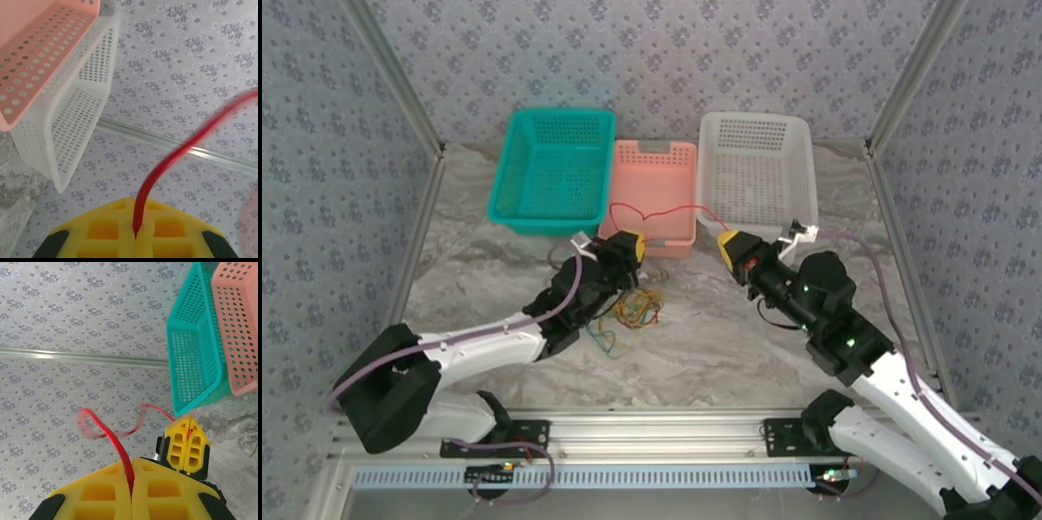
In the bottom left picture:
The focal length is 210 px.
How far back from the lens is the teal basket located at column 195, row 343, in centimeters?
It's roughly 70.2 cm from the lens.
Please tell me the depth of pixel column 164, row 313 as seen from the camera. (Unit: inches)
Looks like 28.4 in.
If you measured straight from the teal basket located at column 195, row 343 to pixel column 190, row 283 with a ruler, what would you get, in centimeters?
Approximately 19.2 cm.
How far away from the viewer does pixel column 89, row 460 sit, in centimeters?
77.1 cm.
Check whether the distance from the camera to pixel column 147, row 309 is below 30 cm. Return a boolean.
False
